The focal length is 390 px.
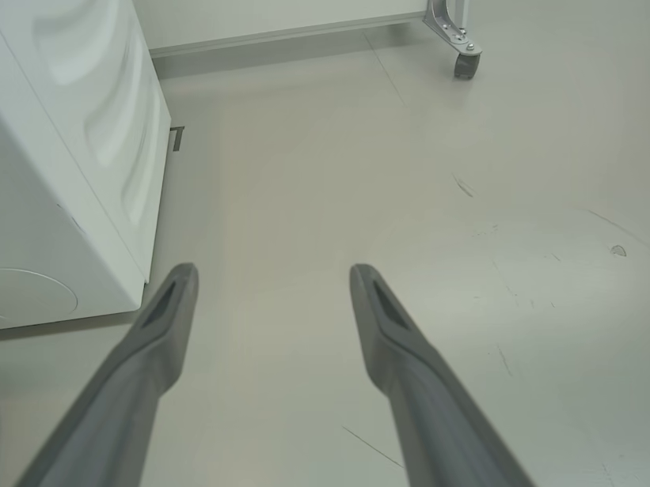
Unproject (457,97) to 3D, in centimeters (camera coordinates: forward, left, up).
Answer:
(68.7, -20.5, 23.3)

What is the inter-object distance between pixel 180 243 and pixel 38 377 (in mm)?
213

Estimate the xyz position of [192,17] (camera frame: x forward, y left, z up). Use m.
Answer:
(0.693, 0.238, 0.404)

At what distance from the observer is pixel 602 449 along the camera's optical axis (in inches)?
12.24

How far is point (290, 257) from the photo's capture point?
449mm

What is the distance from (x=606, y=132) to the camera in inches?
23.80

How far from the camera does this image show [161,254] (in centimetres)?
45.8

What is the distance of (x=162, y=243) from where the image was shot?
0.469 meters

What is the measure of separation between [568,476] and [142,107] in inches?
22.55

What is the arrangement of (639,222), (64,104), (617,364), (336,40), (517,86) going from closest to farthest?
(64,104) < (617,364) < (639,222) < (517,86) < (336,40)

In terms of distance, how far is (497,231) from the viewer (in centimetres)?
47.7

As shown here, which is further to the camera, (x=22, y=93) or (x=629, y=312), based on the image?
(x=629, y=312)

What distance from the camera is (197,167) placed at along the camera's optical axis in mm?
582

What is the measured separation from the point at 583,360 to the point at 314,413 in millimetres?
235

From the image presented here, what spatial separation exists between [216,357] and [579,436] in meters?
0.301

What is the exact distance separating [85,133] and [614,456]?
1.593ft

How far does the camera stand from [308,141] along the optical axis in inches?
24.38

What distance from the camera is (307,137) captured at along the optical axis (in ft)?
2.062

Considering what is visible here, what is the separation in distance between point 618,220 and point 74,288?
572mm

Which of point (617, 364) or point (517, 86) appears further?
point (517, 86)

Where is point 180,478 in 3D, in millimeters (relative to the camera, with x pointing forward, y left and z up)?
(278, 112, -184)

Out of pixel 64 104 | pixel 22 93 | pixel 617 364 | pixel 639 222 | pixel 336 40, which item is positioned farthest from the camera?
pixel 336 40

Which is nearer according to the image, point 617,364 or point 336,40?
point 617,364
